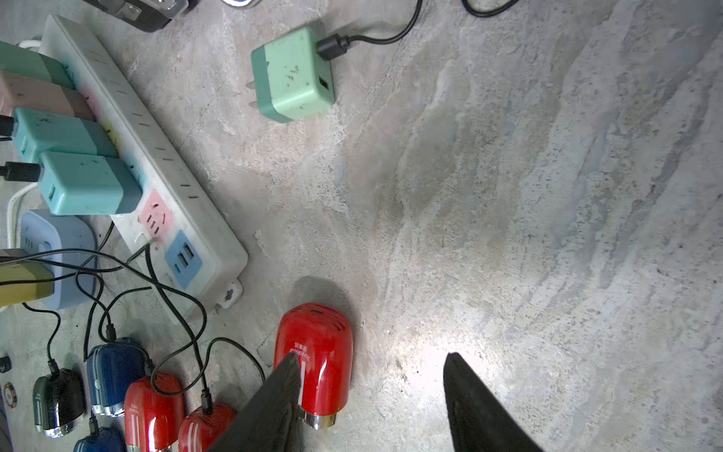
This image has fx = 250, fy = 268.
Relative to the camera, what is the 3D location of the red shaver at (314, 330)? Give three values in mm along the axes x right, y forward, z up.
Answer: -34, 163, -64
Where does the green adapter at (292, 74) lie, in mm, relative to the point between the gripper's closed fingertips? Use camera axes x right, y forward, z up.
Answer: -48, 63, 137
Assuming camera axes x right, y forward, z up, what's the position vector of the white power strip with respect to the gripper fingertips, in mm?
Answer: -129, 98, 27
